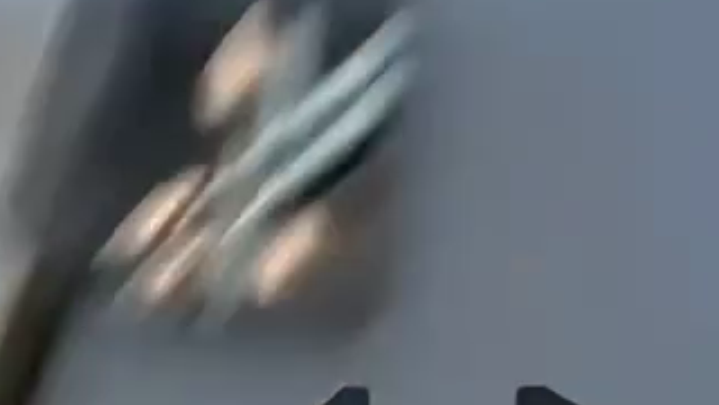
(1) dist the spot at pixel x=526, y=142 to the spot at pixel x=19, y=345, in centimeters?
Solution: 24.0cm or so.
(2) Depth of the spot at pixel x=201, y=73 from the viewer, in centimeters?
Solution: 36.2cm or so.
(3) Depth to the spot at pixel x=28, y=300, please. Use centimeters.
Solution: Roughly 32.8cm from the viewpoint.
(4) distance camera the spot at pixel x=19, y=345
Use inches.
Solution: About 12.5in.
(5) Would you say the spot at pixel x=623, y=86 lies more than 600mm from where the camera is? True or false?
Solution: False
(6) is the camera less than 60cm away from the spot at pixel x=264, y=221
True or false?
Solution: True
